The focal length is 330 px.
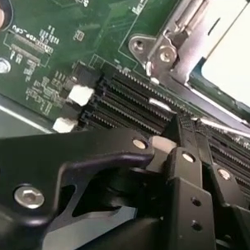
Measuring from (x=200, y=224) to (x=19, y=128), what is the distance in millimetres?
122

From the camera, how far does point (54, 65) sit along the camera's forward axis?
16.8cm

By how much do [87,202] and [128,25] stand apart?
0.085 m

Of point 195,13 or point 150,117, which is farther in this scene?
point 150,117

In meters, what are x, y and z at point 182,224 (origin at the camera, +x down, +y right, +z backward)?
(0.024, 0.014, -0.077)

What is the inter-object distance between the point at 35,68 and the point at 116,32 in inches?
1.80

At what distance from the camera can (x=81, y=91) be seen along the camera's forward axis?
15.3 centimetres

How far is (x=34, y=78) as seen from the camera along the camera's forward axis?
174mm

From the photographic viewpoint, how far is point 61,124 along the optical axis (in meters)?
0.164

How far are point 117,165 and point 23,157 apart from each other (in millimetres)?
30

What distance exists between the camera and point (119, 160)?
0.328 ft

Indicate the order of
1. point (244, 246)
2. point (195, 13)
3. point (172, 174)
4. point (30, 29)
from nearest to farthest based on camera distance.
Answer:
point (244, 246), point (172, 174), point (195, 13), point (30, 29)

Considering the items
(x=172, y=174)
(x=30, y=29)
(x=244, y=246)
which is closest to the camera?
(x=244, y=246)

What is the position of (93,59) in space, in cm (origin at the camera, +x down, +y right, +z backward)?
(-3.1, -1.5, -16.3)

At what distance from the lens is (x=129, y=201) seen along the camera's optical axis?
0.108 m

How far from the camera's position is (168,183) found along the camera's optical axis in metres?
0.097

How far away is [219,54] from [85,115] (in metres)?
0.070

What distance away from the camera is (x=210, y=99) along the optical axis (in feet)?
0.525

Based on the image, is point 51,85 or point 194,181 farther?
point 51,85

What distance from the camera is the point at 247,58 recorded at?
0.463ft

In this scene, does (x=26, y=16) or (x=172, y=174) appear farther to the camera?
(x=26, y=16)

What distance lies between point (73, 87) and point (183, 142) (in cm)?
5.6

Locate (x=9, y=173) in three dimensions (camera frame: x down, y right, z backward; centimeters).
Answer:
(1.1, -2.6, -7.5)
